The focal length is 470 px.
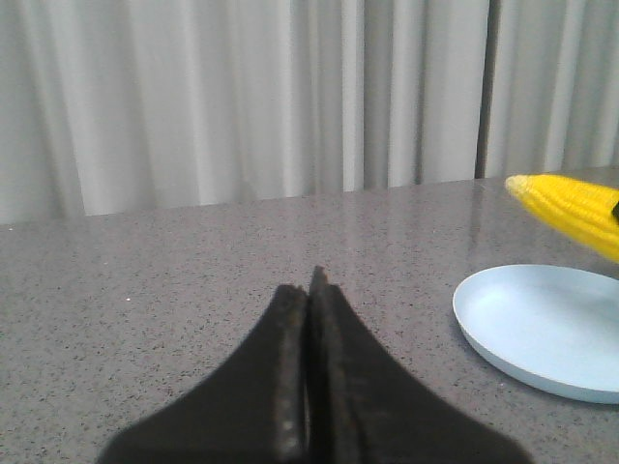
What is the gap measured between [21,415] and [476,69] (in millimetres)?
753

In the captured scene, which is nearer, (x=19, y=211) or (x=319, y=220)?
(x=319, y=220)

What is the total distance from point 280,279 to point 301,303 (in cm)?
41.5

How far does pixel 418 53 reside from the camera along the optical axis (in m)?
0.765

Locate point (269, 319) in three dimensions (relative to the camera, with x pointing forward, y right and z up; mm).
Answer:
(99, -9, -23)

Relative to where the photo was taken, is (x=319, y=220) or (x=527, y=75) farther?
(x=527, y=75)

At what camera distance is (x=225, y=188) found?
2.562 feet

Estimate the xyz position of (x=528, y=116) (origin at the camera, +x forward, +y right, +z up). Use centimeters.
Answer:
(84.8, 38.7, 16.7)

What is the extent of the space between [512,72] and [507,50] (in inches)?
1.55

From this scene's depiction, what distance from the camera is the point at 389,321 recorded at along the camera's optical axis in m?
0.435

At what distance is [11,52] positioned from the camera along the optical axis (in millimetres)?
673

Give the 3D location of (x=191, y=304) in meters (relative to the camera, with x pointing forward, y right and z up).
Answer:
(0.481, -0.121, -0.095)

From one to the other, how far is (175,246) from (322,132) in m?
0.317

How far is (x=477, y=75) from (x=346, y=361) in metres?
0.794

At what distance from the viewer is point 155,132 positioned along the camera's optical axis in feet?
2.451

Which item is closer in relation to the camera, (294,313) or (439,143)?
(294,313)

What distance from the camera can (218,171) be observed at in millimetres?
764

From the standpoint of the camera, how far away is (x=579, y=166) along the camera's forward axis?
2.890 feet

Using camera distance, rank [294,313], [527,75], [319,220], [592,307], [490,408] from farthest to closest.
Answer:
[527,75], [319,220], [592,307], [490,408], [294,313]

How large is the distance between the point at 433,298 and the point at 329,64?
437 mm

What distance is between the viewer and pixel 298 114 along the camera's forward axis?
754 mm

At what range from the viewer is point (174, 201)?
785 mm

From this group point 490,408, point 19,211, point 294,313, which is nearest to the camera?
point 294,313
